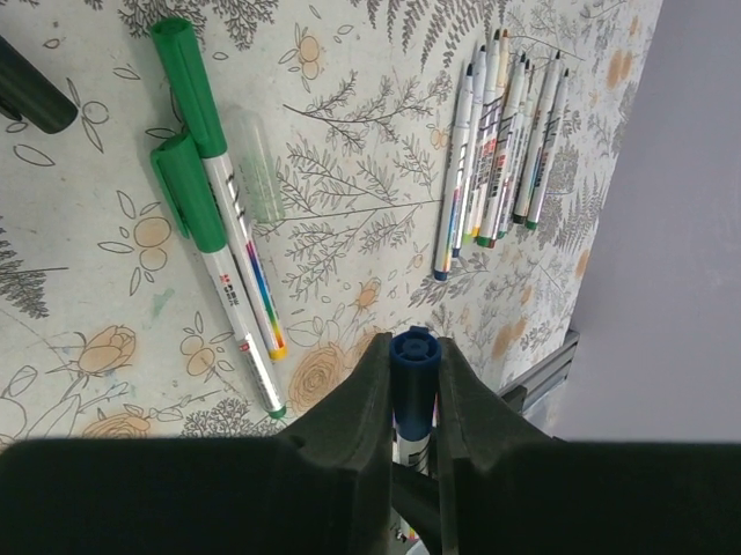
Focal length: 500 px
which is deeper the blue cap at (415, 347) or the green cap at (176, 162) the green cap
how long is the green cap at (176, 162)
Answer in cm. ~4 centimetres
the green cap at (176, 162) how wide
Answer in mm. ~15 millimetres
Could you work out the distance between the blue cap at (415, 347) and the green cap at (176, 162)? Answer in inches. ~4 inches
